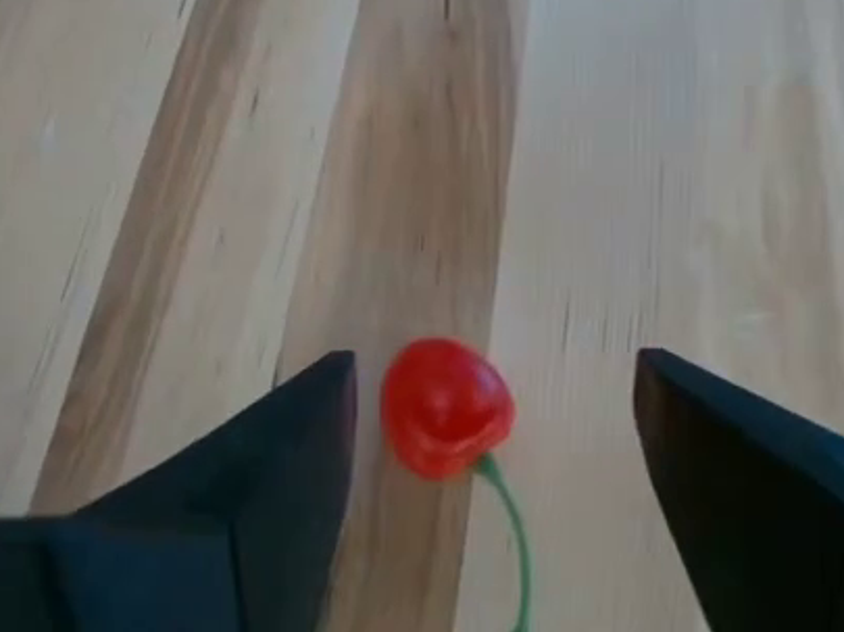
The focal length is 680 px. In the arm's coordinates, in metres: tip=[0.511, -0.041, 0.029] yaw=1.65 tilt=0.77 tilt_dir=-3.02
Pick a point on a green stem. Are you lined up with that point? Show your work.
Green stem: pixel (490, 470)
Where the gripper would land if lowered straight down: (497, 394)
Offset right in the picture: about -0.001 m
Offset up in the picture: about -0.011 m
Picture right, in the arm's axes = (cos(yaw), sin(yaw)) = (cos(1.65), sin(1.65)) = (-0.079, 0.997)
Picture up, in the arm's axes = (-sin(yaw), cos(yaw)) = (-0.997, -0.079)
Move = offset right * picture right + offset up * picture up = -0.001 * (-0.079, 0.997) + (-0.011) * (-0.997, -0.079) = (0.011, 0.000) m
Goal = tip + move = (0.511, -0.041) + (0.011, 0.000) = (0.522, -0.041) m
Length of the move = sqrt(0.011^2 + 0.000^2) = 0.011 m
Lined up (within 0.02 m)? 0.011 < 0.02, so yes
